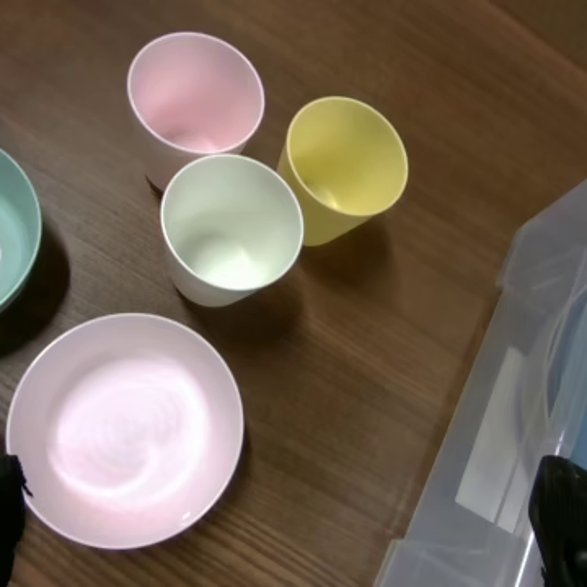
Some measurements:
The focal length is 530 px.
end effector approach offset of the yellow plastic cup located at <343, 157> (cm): 29.5
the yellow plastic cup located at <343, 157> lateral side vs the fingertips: right
